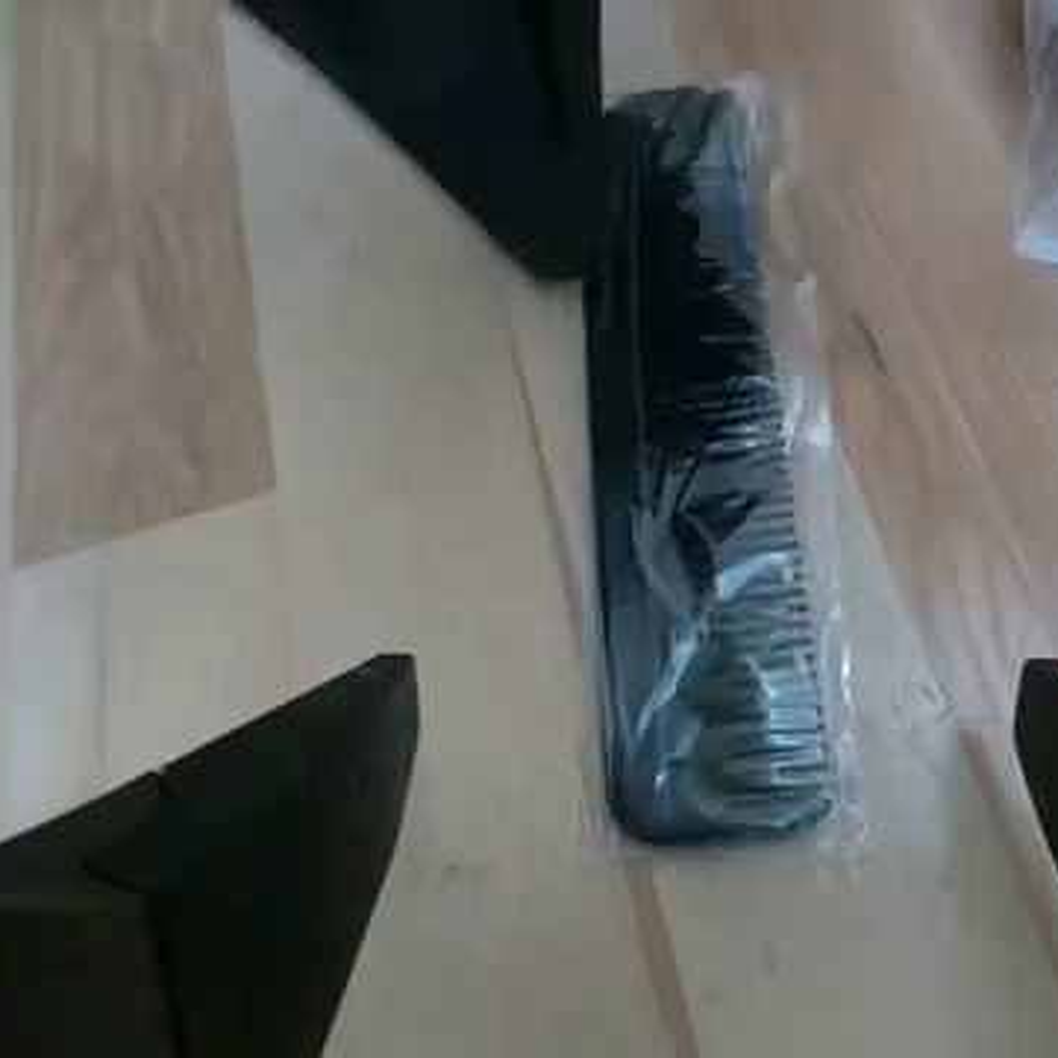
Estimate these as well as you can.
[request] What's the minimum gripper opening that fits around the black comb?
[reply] In reality, the black comb is 3.0 centimetres wide.
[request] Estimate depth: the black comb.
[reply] Measured from the camera, the black comb is 14.0 centimetres away.
